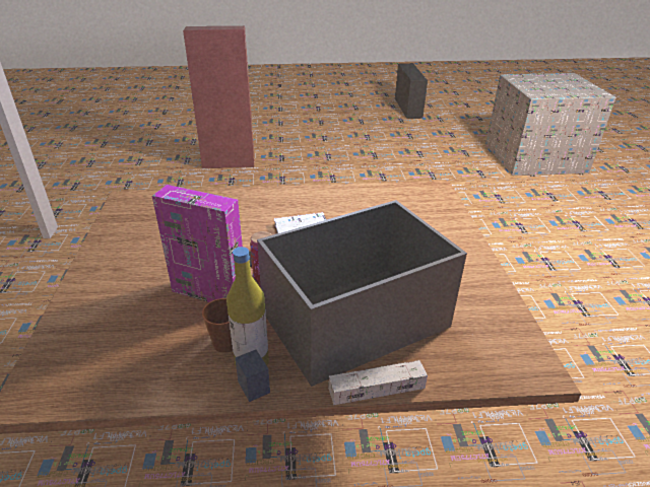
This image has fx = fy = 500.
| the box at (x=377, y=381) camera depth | 1014 mm |
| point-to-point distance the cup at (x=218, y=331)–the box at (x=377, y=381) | 353 mm |
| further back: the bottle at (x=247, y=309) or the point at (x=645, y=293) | the point at (x=645, y=293) |
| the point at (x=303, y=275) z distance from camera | 1229 mm |
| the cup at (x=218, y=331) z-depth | 1074 mm |
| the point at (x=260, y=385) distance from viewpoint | 1007 mm |
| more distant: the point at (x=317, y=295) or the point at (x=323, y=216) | the point at (x=323, y=216) |
